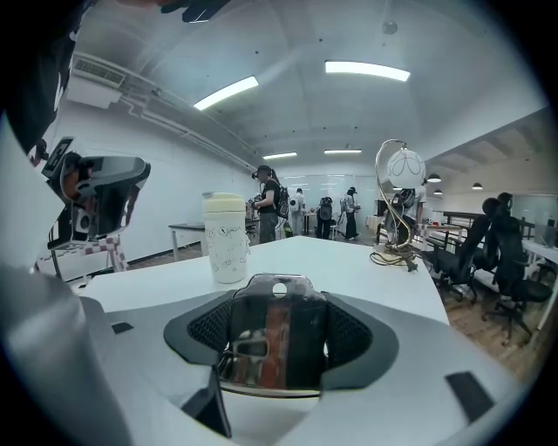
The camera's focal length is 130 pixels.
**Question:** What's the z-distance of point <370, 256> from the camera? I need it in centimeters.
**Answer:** 38.8 centimeters.

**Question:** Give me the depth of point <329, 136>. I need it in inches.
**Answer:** 148.5 inches.

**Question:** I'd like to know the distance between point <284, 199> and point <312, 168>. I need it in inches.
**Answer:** 157.5 inches.

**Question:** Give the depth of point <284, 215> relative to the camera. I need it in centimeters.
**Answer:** 167.4 centimeters.

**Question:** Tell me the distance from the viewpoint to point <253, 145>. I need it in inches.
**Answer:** 177.3 inches.

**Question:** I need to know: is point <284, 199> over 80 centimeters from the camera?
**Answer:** Yes.

